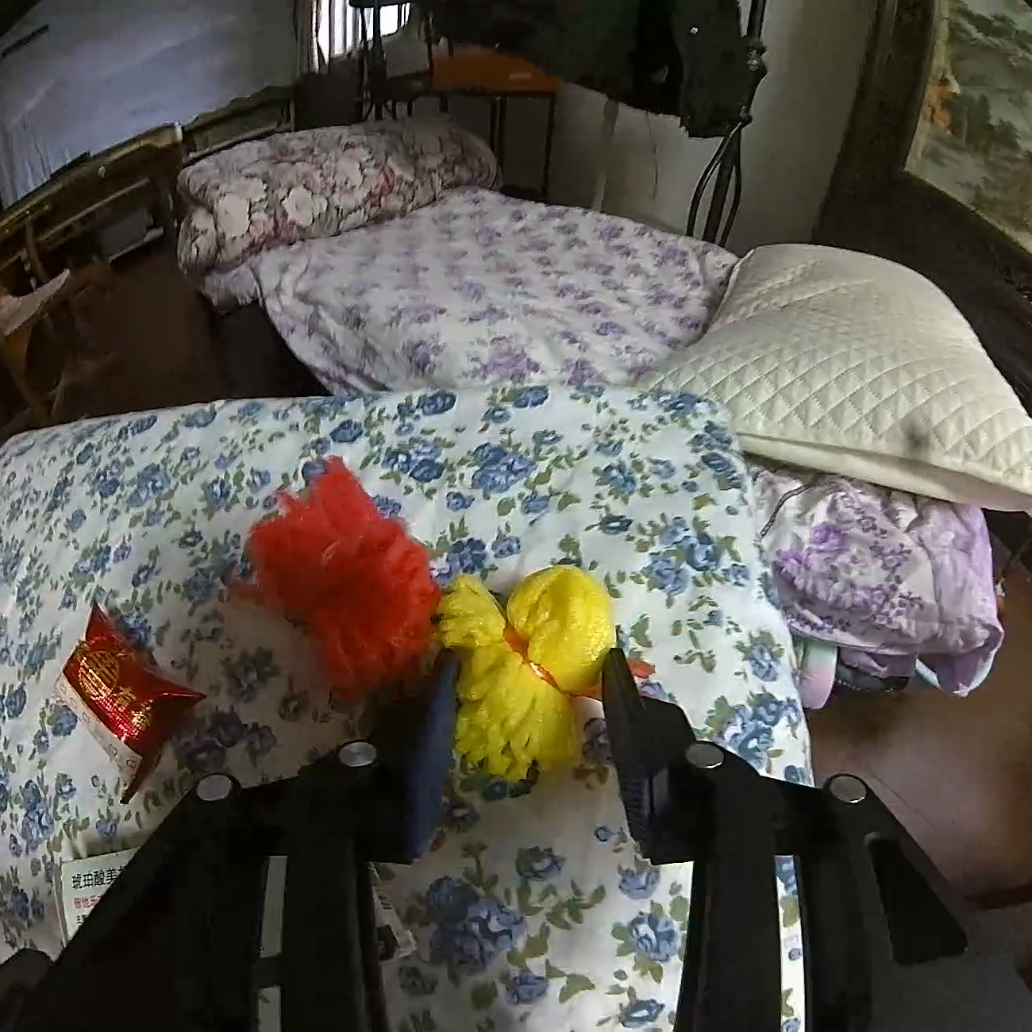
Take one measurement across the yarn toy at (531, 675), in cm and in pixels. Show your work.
True size ≈ 4.7 cm
Edges: (520, 582), (544, 772)
Size in pixels = sqrt((544 - 520)^2 + (772 - 582)^2) = 192 px
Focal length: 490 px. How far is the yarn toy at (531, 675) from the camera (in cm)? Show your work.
Depth = focal length * true size / size in pixels = 490 * 4.7 / 192 = 12.0 cm
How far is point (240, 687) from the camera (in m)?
0.128
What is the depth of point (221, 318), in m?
1.244
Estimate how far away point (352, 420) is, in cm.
20.2
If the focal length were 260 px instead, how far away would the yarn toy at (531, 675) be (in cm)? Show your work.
Depth = focal length * true size / size in pixels = 260 * 4.7 / 192 = 6.4 cm
